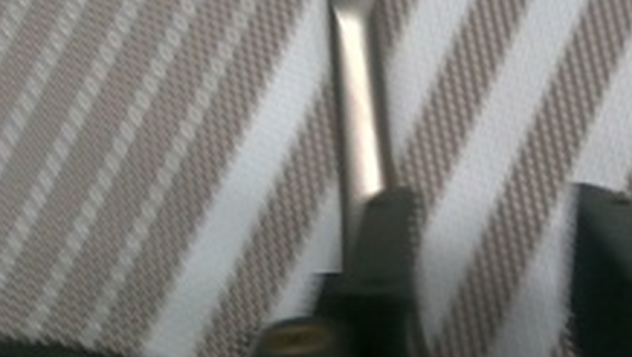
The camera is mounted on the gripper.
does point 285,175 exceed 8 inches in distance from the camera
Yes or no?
no

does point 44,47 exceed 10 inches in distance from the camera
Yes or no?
no

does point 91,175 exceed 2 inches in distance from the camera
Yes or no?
yes

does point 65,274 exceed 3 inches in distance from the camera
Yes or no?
yes

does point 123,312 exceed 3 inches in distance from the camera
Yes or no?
yes

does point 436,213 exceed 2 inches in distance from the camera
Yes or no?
yes

